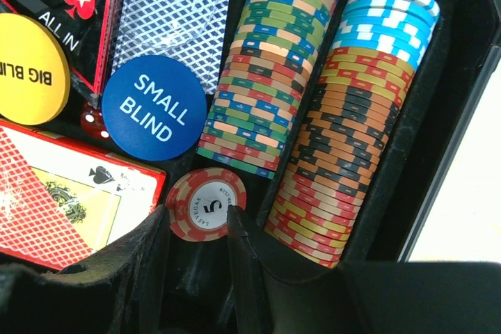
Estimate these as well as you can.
the blue button at pixel (154,104) width estimate ... 0.048 m
line length the blue button at pixel (154,104) to the yellow button at pixel (19,64) ... 0.061 m
